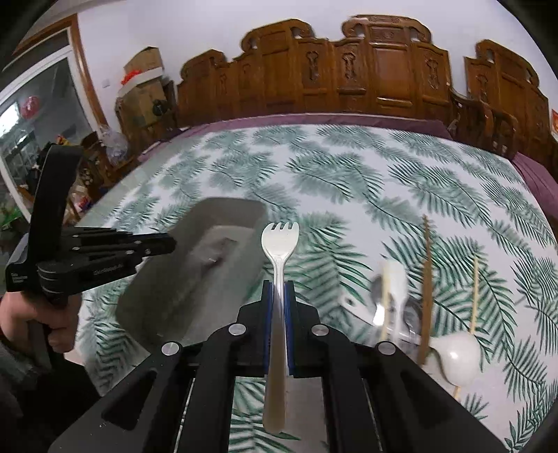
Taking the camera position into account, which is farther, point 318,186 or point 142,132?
point 142,132

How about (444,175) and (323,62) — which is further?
(323,62)

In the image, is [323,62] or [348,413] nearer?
[348,413]

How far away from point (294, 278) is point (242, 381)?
0.410 ft

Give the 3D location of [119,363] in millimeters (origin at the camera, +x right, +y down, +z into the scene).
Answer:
(-204, 165, 182)

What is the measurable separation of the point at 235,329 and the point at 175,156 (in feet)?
2.562

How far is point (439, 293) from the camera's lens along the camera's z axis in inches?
7.00

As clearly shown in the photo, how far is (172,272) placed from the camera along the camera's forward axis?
0.882 ft

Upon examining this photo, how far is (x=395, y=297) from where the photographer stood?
0.590 ft

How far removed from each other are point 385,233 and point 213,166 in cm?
43.6

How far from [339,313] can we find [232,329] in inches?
5.78

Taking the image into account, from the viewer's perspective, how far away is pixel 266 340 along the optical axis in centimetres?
7.7

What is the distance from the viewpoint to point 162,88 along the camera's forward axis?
1.478 meters

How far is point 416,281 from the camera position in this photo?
0.197 meters

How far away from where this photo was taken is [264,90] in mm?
1197

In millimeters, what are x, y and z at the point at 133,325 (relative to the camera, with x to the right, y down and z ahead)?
(-172, 107, 196)

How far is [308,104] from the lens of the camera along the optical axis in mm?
1125
